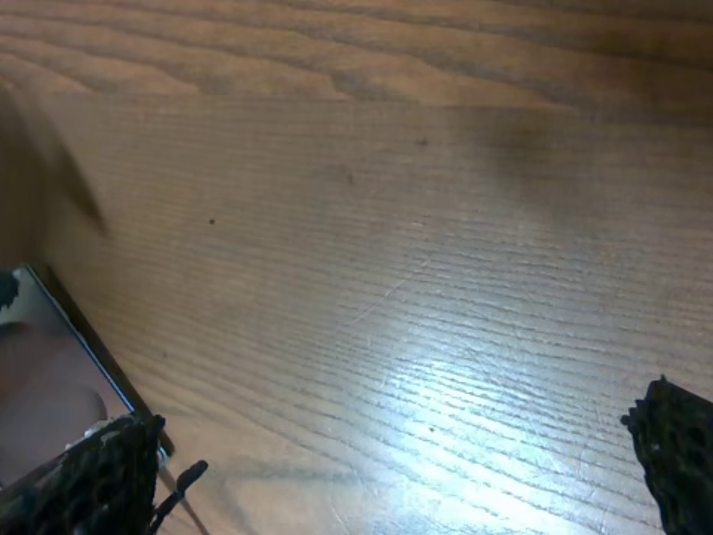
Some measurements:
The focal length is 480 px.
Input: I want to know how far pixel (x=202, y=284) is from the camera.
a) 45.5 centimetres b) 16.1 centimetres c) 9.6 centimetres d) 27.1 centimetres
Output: d
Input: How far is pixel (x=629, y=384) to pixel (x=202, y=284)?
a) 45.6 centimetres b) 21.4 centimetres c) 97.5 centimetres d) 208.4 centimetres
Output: b
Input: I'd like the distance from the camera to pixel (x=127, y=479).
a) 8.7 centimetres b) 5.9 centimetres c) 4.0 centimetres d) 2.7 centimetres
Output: a
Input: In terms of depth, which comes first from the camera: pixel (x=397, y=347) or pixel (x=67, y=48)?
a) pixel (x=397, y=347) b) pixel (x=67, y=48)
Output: a
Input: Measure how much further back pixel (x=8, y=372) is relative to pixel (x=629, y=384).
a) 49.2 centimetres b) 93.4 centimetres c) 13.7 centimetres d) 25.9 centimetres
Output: c
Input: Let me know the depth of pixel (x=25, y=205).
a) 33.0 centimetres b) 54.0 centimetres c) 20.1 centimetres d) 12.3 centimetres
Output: a
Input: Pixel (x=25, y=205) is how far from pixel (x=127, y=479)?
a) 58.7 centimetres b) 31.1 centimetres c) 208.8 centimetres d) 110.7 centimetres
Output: b
